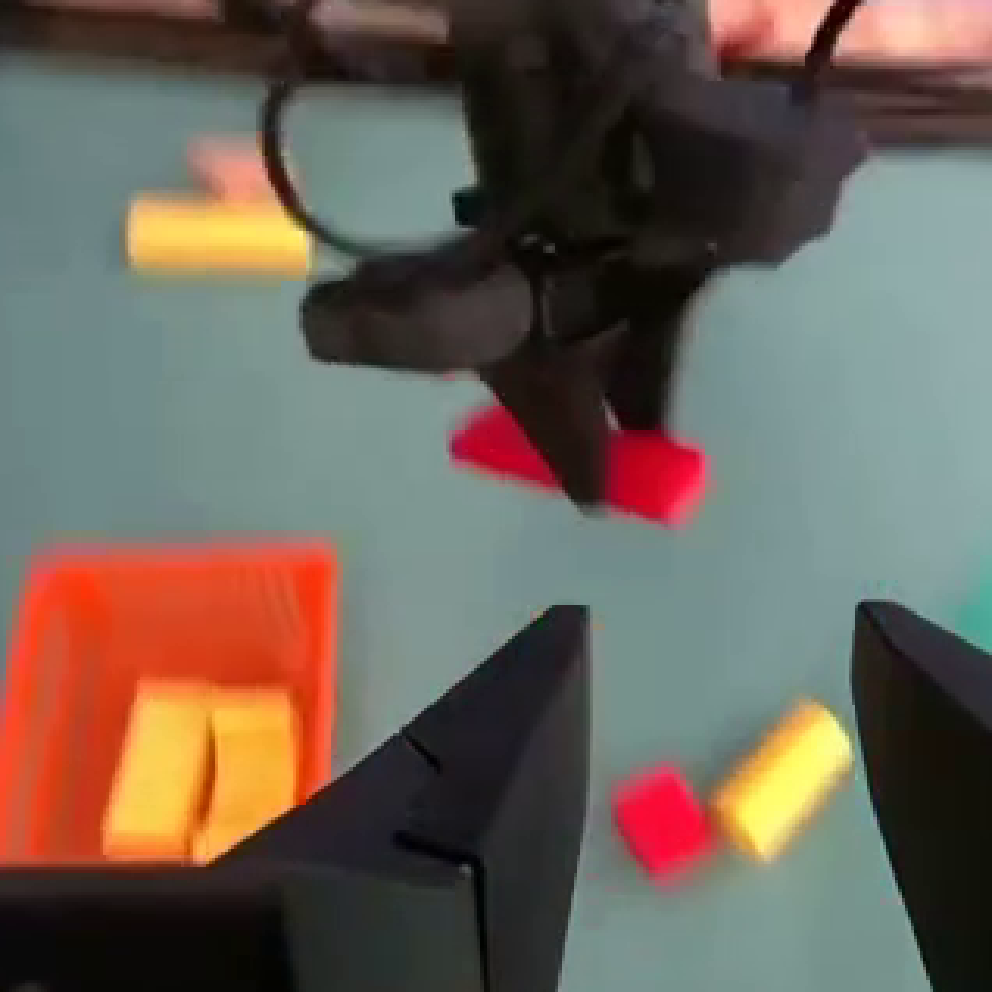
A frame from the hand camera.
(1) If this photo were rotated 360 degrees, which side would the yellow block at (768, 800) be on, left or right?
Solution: Right
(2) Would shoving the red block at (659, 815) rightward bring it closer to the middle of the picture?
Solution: No
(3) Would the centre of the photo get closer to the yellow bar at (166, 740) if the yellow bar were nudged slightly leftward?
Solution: No
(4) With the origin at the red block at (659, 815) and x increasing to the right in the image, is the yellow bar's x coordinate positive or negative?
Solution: Negative
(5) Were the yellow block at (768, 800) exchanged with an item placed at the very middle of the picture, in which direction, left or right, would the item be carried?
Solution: Right
